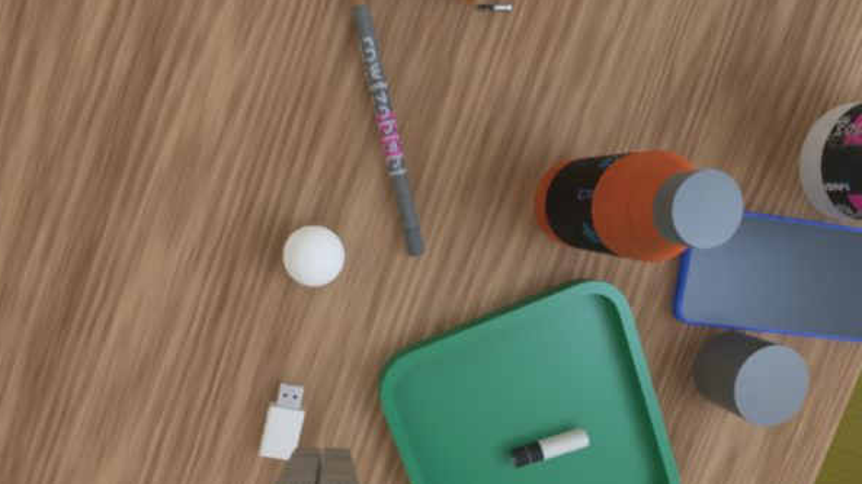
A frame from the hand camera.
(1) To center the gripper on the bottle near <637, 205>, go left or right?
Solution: right
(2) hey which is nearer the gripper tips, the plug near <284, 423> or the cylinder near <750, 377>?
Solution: plug
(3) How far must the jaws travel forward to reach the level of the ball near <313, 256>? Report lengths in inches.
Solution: 7.0
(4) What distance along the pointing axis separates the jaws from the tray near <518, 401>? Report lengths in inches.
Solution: 7.5
